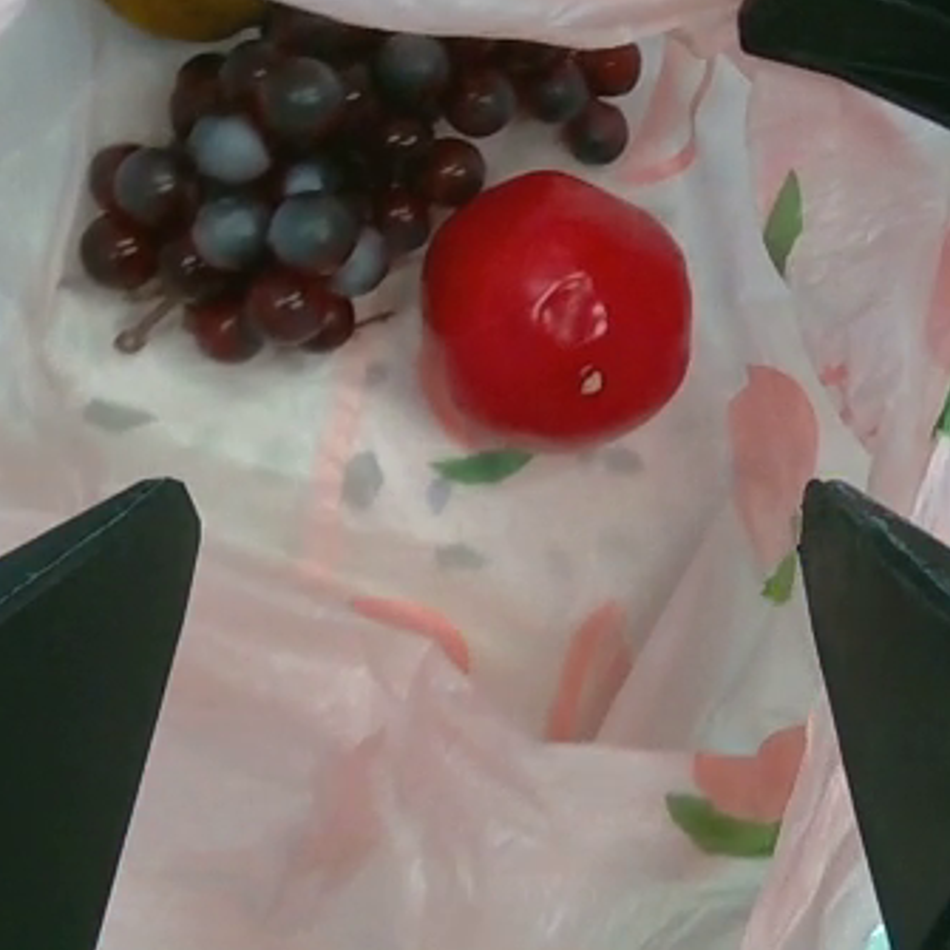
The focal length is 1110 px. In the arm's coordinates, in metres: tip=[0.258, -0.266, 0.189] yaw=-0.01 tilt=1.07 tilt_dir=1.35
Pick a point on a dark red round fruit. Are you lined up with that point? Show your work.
Dark red round fruit: at (557, 296)
Going straight down, the gripper lands at: (288, 519)
Offset right in the picture ≈ 0.053 m
Offset up in the picture ≈ 0.055 m
Picture right, in the arm's axes = (cos(yaw), sin(yaw)) = (cos(-0.01), sin(-0.01)) = (1.000, -0.010)
Picture up, in the arm's axes = (-sin(yaw), cos(yaw)) = (0.010, 1.000)
Move = offset right × picture right + offset up × picture up = 0.053 × (1.000, -0.010) + 0.055 × (0.010, 1.000) = (0.054, 0.054) m
Target = tip + move = (0.258, -0.266) + (0.054, 0.054) = (0.312, -0.212) m
Distance to move = √(0.054² + 0.054²) = 0.076 m
Lined up (within 0.02 m)? 0.076 ≥ 0.02, so no
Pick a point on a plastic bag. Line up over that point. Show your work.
Plastic bag: at (494, 735)
Going straight down, the gripper lands at: (288, 519)
Offset right in the picture ≈ 0.064 m
Offset up in the picture ≈ -0.062 m
Picture right, in the arm's axes = (cos(yaw), sin(yaw)) = (cos(-0.01), sin(-0.01)) = (1.000, -0.010)
Picture up, in the arm's axes = (-sin(yaw), cos(yaw)) = (0.010, 1.000)
Move = offset right × picture right + offset up × picture up = 0.064 × (1.000, -0.010) + (-0.062) × (0.010, 1.000) = (0.063, -0.063) m
Target = tip + move = (0.258, -0.266) + (0.063, -0.063) = (0.321, -0.329) m
Distance to move = √(0.063² + (-0.063)²) = 0.089 m
Lined up already (within 0.02 m)? 0.089 ≥ 0.02, so no
